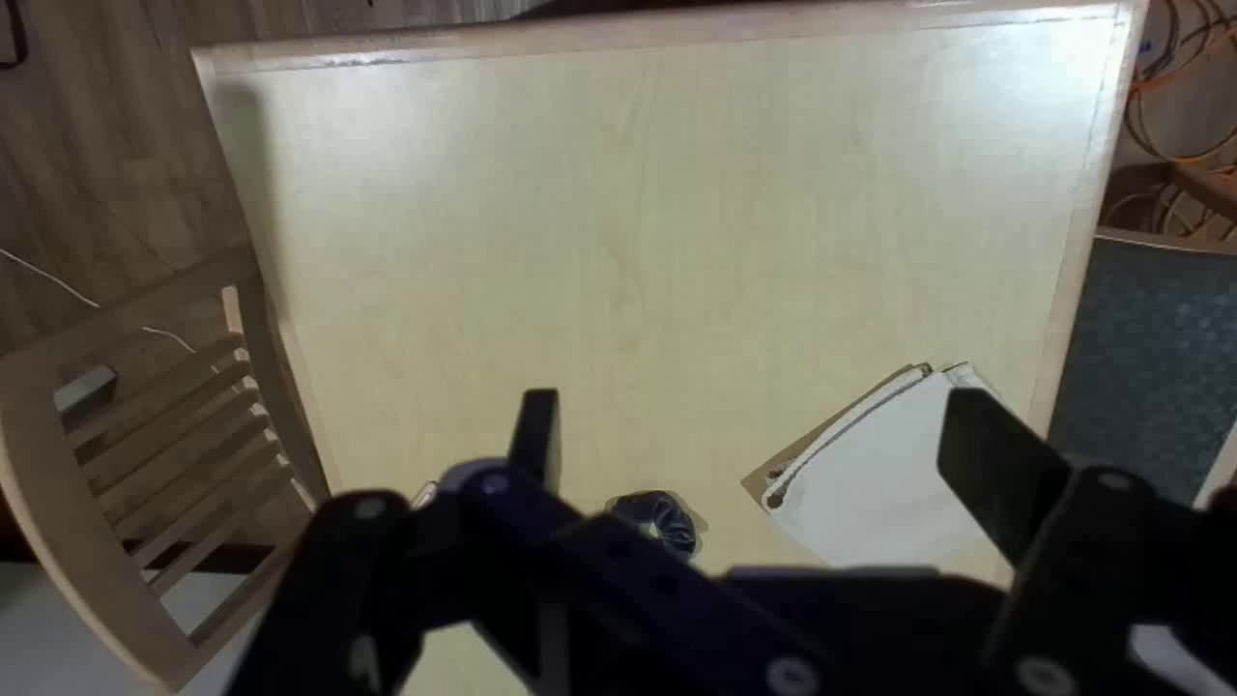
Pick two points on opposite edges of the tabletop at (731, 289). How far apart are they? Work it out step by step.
Physical size ≈ 73.9 cm
Opposite edges: (279, 320), (1087, 266)
Size in the image = √((1087 - 279)² + (320 - 266)²) = 810 px
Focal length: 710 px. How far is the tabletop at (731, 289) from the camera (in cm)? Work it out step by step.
Distance = focal length × physical size / size in the image = 710 × 73.9 / 810 = 64.8 cm
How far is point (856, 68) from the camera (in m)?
0.53
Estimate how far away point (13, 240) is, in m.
1.70
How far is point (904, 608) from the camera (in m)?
0.09
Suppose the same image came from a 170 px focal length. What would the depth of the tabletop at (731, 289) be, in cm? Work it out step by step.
Distance = focal length × physical size / size in the image = 170 × 73.9 / 810 = 15.5 cm
